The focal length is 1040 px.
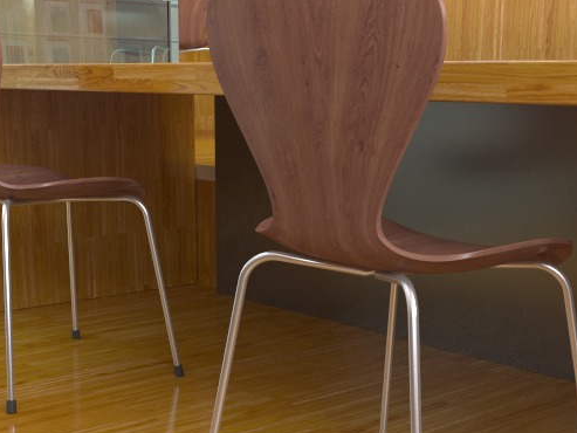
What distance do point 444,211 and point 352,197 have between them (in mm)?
1108

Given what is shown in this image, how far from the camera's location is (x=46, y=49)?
2.76m

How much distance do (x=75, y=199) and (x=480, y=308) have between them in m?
0.87

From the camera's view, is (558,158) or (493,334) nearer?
(558,158)

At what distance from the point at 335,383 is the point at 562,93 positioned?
100cm

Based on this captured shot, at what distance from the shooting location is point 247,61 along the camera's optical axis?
1263mm

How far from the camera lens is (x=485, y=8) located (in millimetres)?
2430

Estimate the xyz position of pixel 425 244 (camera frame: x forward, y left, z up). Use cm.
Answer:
(139, -18, -4)

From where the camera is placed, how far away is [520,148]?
6.86ft

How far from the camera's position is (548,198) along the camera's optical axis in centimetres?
205

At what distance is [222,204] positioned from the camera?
2855 mm

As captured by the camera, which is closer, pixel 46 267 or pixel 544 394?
pixel 544 394

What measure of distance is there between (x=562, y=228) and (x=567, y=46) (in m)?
0.46

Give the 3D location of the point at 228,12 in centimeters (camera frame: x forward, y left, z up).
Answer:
(128, 7, 24)

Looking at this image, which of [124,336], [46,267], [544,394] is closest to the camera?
[544,394]

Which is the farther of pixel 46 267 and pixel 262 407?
pixel 46 267

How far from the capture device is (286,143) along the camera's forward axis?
4.07 ft

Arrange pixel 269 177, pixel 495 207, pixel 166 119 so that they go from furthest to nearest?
pixel 166 119
pixel 495 207
pixel 269 177

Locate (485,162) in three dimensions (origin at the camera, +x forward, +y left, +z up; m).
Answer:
(2.16, -0.41, 0.11)

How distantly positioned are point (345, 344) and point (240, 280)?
1.02m

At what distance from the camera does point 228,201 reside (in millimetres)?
2835

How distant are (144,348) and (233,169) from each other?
0.69 metres

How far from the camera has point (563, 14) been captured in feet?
7.45
